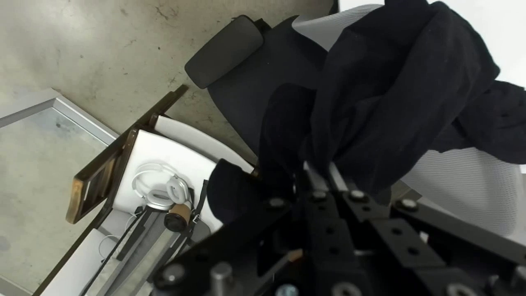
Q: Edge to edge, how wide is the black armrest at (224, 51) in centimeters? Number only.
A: 9.3
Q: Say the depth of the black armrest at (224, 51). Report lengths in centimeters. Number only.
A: 79.3
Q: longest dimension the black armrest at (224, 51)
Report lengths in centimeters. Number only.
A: 22.6
